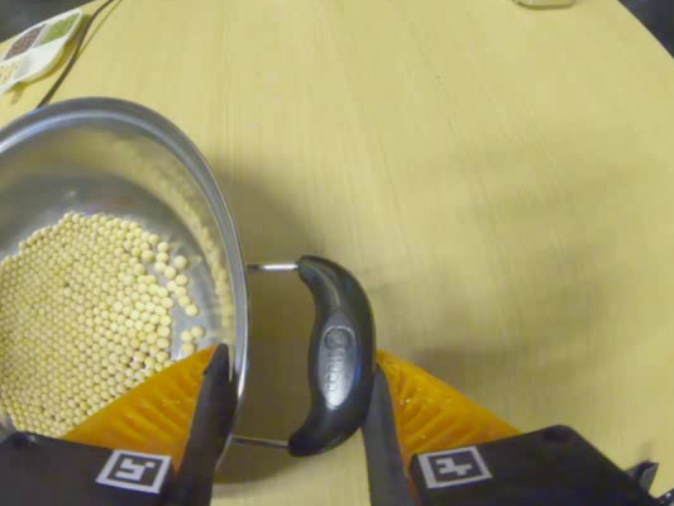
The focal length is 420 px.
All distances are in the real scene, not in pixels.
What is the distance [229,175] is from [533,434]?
26.9cm

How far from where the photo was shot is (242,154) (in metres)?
0.293

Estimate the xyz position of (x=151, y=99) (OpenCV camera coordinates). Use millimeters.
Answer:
(-178, -163, 333)

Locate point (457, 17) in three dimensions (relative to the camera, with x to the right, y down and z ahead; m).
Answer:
(0.126, -0.249, 0.319)

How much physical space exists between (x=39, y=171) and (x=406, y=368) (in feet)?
0.840

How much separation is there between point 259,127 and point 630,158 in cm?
29.9

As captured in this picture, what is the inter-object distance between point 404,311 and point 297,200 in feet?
0.361

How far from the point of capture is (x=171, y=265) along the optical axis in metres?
0.218

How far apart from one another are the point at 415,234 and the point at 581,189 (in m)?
0.127

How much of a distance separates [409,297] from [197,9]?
44.0cm

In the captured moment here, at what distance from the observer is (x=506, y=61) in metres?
0.292

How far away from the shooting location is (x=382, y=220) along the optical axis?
0.853ft

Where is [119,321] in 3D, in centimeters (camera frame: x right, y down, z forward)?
(-12.6, 5.2, 21.5)

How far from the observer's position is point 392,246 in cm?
25.3

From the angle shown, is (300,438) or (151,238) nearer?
(300,438)

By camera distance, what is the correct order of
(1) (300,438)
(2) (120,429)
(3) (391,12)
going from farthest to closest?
(3) (391,12) → (1) (300,438) → (2) (120,429)

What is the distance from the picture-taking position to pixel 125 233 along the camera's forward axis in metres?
0.228

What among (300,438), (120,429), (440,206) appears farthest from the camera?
(440,206)

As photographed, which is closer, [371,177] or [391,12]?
[371,177]

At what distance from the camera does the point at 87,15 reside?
17.07 inches

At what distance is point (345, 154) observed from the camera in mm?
281

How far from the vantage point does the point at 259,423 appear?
8.12 inches

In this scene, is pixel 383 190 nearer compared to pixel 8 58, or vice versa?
pixel 383 190
